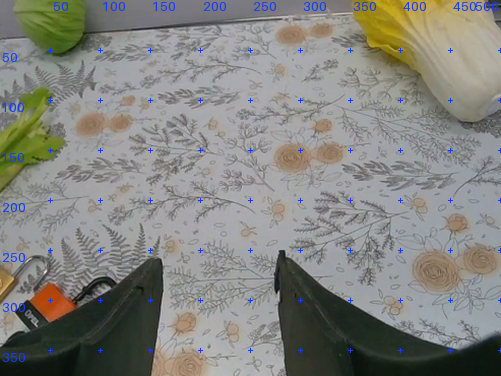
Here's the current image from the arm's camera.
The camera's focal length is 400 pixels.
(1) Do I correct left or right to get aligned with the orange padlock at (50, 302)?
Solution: left
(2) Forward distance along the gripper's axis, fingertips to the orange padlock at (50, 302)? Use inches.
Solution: 3.8 in
